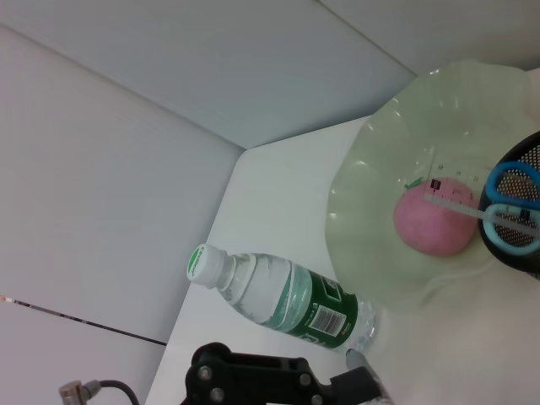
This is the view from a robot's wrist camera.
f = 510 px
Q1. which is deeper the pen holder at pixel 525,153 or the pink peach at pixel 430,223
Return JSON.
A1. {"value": "pink peach"}

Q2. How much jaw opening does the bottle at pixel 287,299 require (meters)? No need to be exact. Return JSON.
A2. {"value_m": 0.06}

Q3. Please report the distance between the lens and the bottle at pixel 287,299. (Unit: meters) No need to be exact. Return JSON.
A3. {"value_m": 0.42}

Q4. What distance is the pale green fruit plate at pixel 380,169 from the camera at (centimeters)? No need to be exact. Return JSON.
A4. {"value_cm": 50}

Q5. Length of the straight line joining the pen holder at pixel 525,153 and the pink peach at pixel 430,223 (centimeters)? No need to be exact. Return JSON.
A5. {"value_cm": 11}

